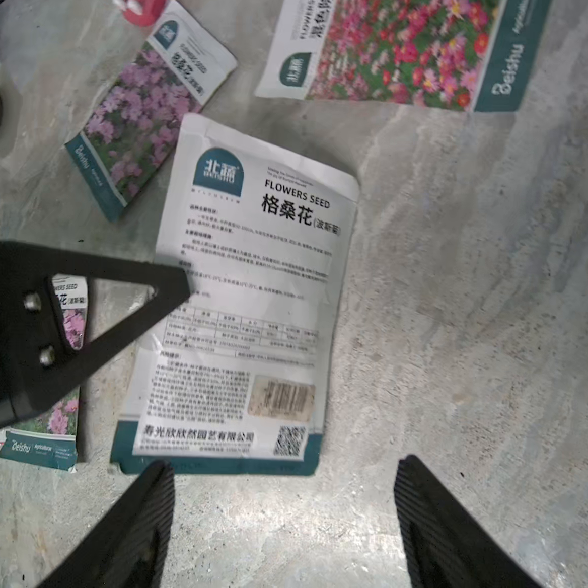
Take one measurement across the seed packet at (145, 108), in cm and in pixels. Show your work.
Actual size ≈ 17.1 cm
Edge pixels: (88, 184), (205, 30)
Apparent size = √((205 − 88)² + (184 − 30)²) = 193 px
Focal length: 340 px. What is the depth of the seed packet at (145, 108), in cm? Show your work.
Distance from the camera = focal length × actual size / apparent size = 340 × 17.1 / 193 = 30.1 cm
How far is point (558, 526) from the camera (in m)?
0.159
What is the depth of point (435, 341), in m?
0.189
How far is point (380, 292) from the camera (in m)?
0.205
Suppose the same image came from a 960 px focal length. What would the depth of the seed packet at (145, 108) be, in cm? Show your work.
Distance from the camera = focal length × actual size / apparent size = 960 × 17.1 / 193 = 85.1 cm
